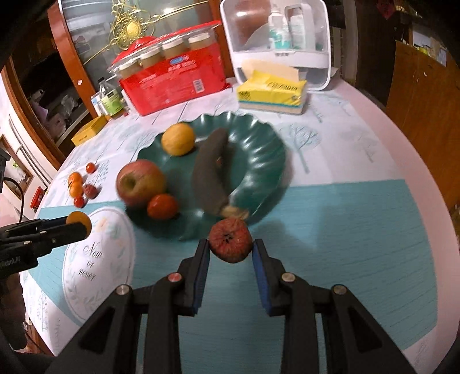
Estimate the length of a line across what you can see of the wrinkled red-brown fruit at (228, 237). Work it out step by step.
Real size: about 3.2 cm
Edges: (221, 220), (239, 262)
Apparent size = sqrt((239 - 221)^2 + (262 - 220)^2) = 46 px
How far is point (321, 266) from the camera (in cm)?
14.8
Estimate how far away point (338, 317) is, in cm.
4.7
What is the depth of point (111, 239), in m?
0.22
